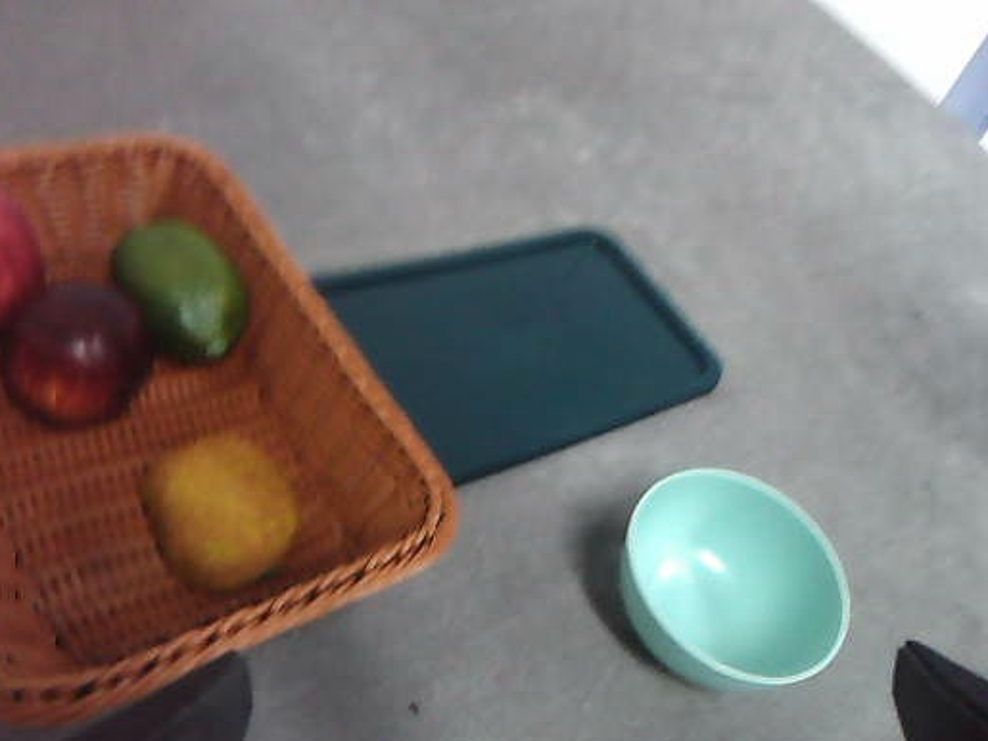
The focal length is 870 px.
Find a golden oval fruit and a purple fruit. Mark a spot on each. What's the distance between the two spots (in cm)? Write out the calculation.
Golden oval fruit: at (217, 509), depth ≈ 36.0 cm
Purple fruit: at (75, 352), depth ≈ 37.4 cm
Difference across the image ≈ 9.4 cm
Depth difference = 37.4 − 36.0 = 1.4 cm
Straight-line distance = √(difference across the image² + depth difference²) = √(9.4² + 1.4²) = 9.5 cm
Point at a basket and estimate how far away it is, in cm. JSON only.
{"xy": [361, 415], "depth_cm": 41.1}
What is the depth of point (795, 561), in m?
0.475
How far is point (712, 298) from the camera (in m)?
0.653
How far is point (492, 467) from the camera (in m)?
0.485
